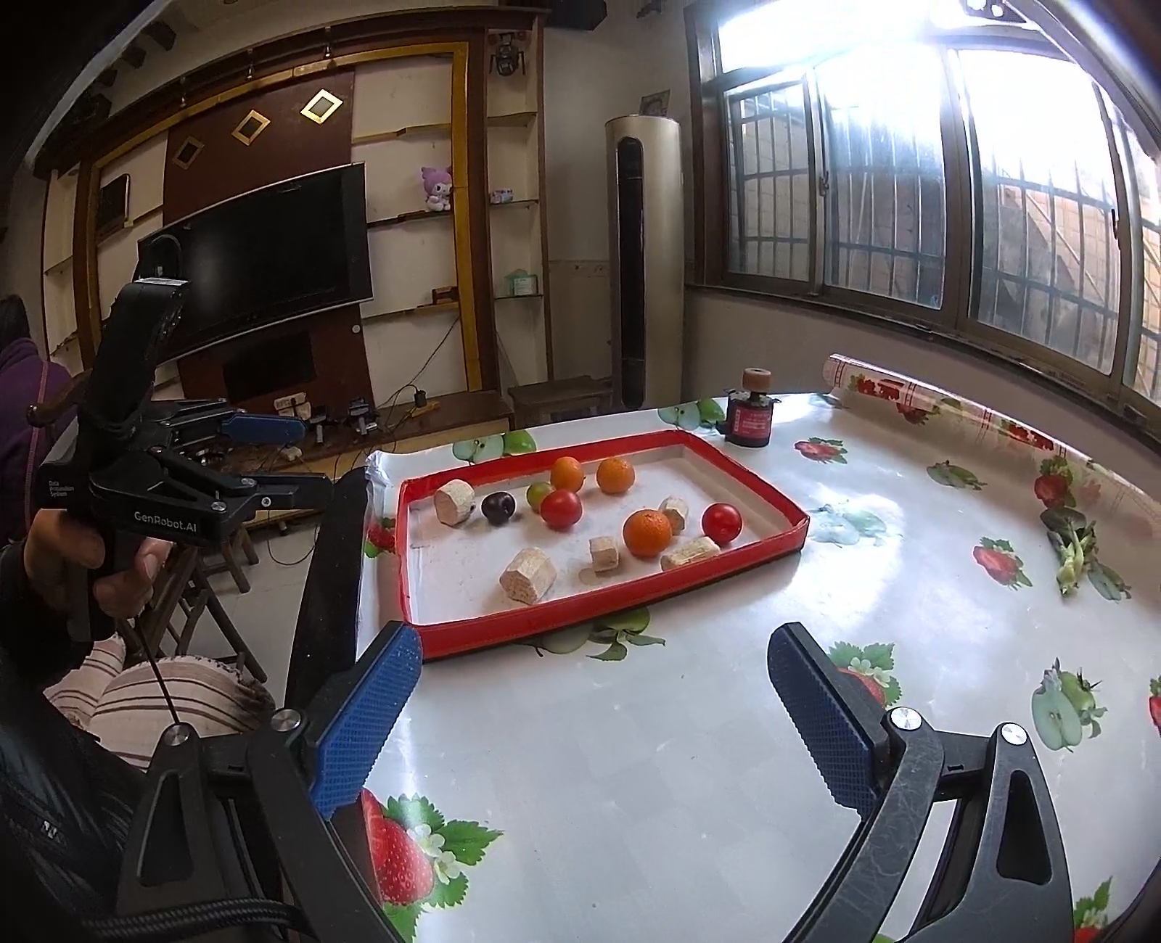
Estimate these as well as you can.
Across the image, toward the banana chunk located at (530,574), which way does the round red tomato located at (719,521) need to go? Left or right? Answer: left
Would you say the banana chunk is wider than 2 in? Answer: No
Based on the image, is the small round orange located at (646,532) more than 0.7 in across? Answer: Yes
